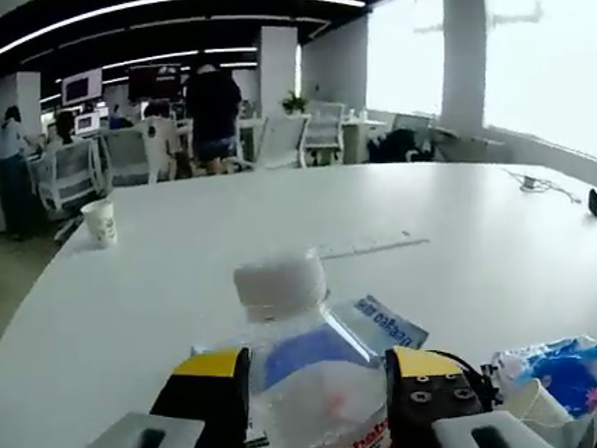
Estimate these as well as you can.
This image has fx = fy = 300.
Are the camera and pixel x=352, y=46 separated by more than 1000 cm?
no
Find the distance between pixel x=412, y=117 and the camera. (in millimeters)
roughly 2711 mm
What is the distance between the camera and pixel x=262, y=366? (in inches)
roughly 3.8 in
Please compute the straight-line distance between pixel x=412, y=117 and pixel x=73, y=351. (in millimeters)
roughly 3094 mm
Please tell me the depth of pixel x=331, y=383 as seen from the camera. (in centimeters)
roughly 8.9 cm
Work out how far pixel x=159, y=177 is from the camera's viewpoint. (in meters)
roughly 2.222 m
